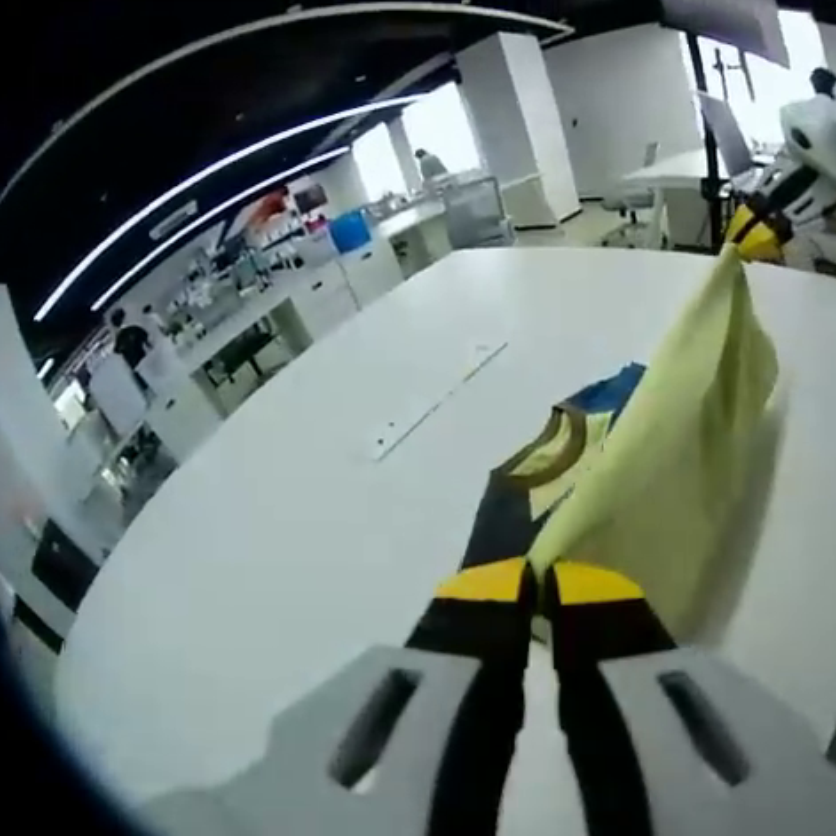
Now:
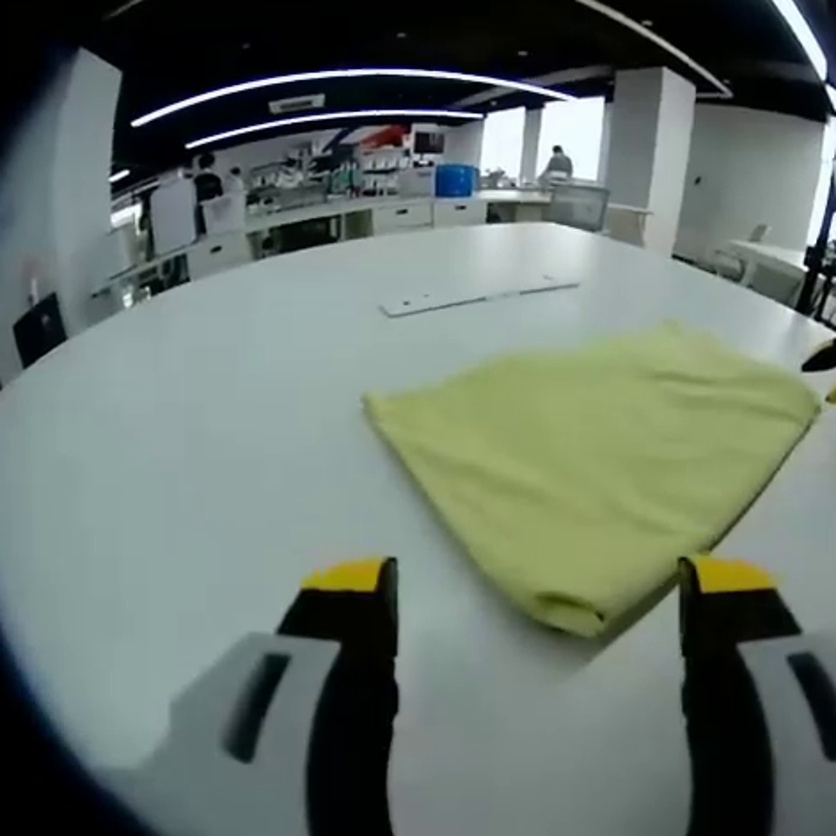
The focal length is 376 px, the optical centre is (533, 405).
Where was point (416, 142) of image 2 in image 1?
[298, 203]
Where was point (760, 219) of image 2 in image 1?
[647, 137]
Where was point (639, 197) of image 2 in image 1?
[526, 164]
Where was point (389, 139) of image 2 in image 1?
[272, 208]
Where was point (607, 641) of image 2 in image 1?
hidden
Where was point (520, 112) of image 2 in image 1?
[382, 128]
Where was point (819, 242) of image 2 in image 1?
[710, 172]
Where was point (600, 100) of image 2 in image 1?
[451, 85]
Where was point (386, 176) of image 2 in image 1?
[285, 244]
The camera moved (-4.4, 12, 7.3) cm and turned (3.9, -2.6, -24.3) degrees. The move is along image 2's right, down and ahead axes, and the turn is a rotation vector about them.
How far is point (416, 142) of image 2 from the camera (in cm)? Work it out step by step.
Same point in image 1: (298, 203)
Lens distortion: too large to triangulate
Depth ≈ 412.5 cm
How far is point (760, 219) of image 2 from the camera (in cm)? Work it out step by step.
Same point in image 1: (647, 137)
Lens distortion: too large to triangulate
Depth ≈ 384.3 cm
